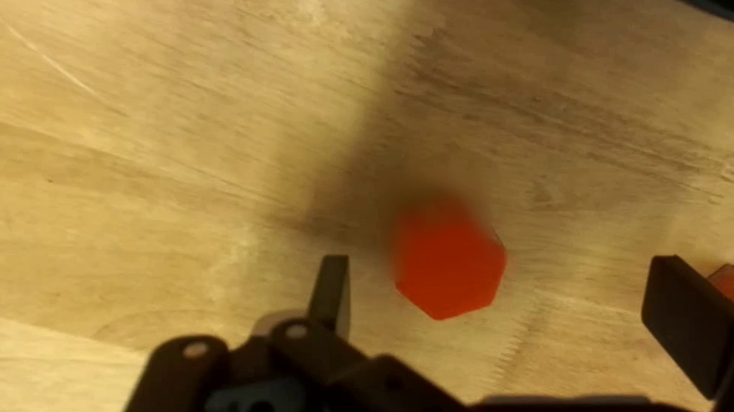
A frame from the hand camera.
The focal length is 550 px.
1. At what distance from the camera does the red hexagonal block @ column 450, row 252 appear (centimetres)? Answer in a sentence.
Relative to the camera, the red hexagonal block @ column 450, row 252 sits at a depth of 19 centimetres.
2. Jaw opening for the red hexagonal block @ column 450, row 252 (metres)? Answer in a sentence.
The red hexagonal block @ column 450, row 252 measures 0.05 metres across.
